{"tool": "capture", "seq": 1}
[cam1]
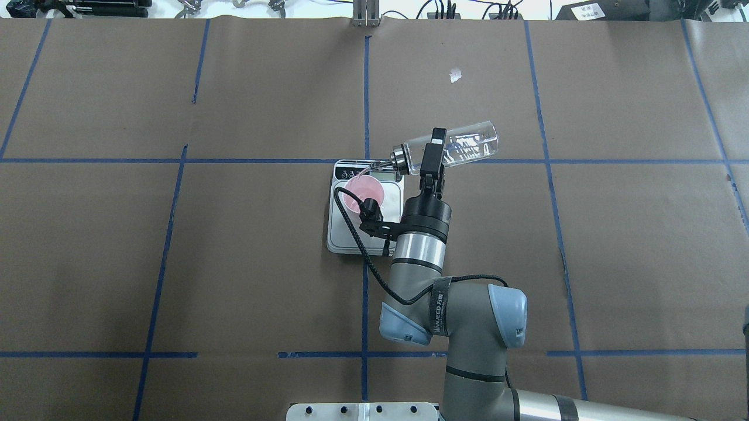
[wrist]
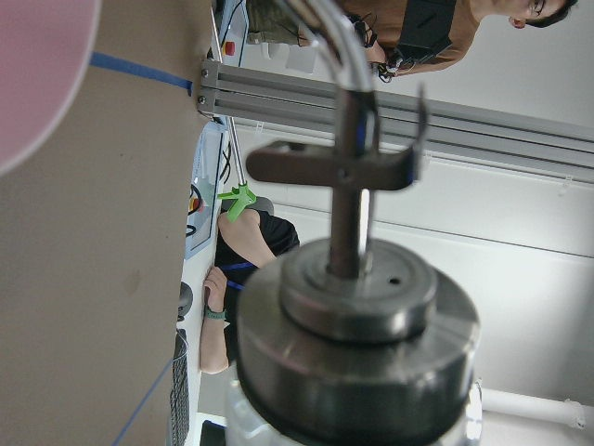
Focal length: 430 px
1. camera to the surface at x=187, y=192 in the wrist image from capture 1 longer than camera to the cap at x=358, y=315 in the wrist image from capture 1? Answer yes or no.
Yes
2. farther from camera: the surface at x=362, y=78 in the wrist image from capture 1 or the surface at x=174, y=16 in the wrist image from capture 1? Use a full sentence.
For the surface at x=362, y=78 in the wrist image from capture 1 versus the surface at x=174, y=16 in the wrist image from capture 1, the deeper object is the surface at x=174, y=16 in the wrist image from capture 1.
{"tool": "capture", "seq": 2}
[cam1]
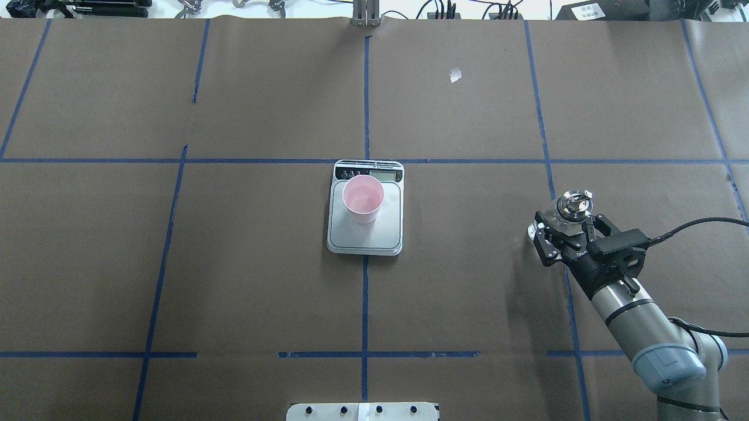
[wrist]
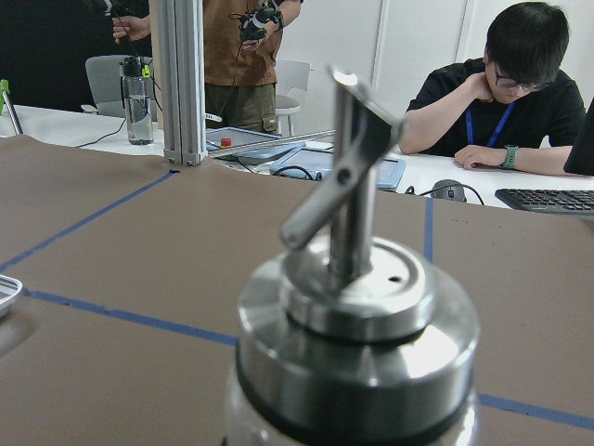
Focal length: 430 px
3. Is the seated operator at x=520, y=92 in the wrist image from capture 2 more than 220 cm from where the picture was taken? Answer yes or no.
No
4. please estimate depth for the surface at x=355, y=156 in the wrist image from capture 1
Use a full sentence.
The estimated depth of the surface at x=355, y=156 in the wrist image from capture 1 from the camera is 15.3 cm.
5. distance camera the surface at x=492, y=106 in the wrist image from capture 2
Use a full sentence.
The estimated depth of the surface at x=492, y=106 in the wrist image from capture 2 from the camera is 121.7 cm.
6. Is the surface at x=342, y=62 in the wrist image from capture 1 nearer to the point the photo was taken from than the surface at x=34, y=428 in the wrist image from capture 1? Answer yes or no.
Yes
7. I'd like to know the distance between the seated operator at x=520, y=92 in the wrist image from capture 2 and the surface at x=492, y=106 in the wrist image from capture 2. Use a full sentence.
Taking depth into account, the seated operator at x=520, y=92 in the wrist image from capture 2 and the surface at x=492, y=106 in the wrist image from capture 2 are 16.0 cm apart.
